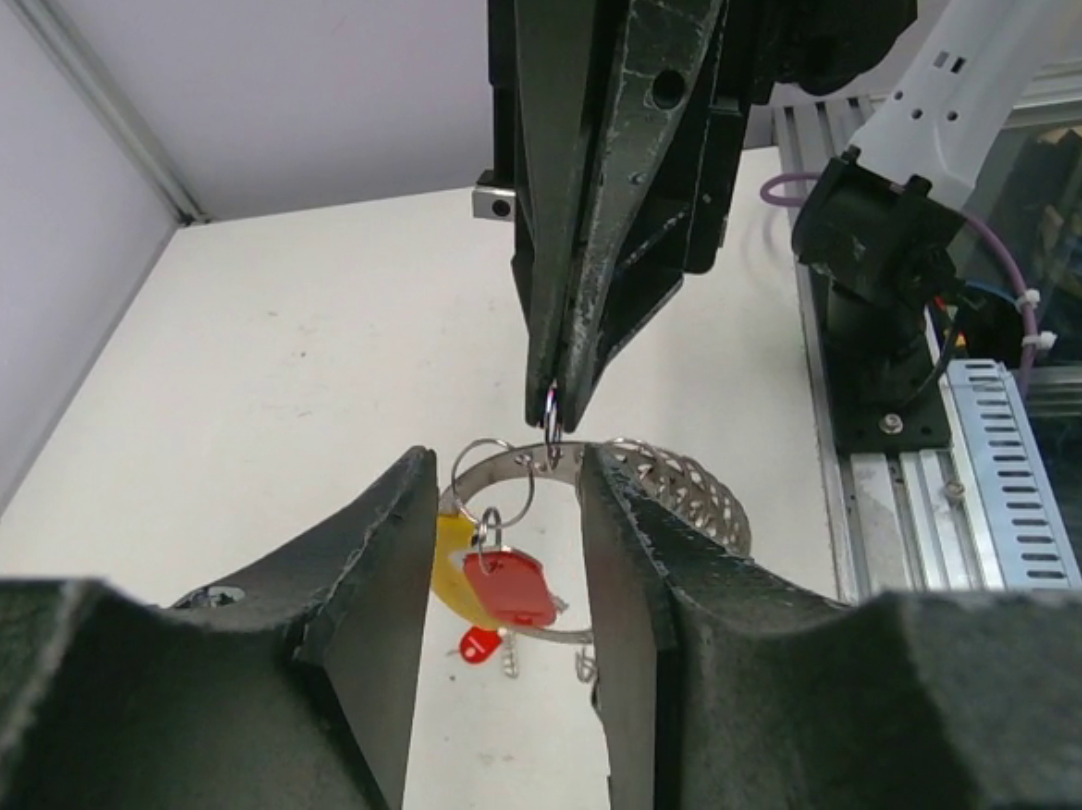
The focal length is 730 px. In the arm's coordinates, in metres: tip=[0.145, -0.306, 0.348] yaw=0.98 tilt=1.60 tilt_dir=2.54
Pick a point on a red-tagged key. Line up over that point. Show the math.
Red-tagged key: pixel (479, 642)
Going straight down, the gripper lands at: (679, 796)
Gap right in the image ≈ -0.113 m
Gap up in the image ≈ 0.091 m
Image right, in the arm's axes = (cos(yaw), sin(yaw)) = (cos(0.98), sin(0.98)) = (0.557, 0.830)
Image up, in the arm's axes = (-sin(yaw), cos(yaw)) = (-0.830, 0.557)
Move = gap right × image right + gap up × image up = -0.113 × (0.557, 0.830) + 0.091 × (-0.830, 0.557) = (-0.138, -0.043) m
New position = tip + move = (0.145, -0.306) + (-0.138, -0.043) = (0.007, -0.349) m
Distance to move = √((-0.138)² + (-0.043)²) = 0.145 m
Lined up before the move (within 0.02 m)? 0.145 ≥ 0.02, so no
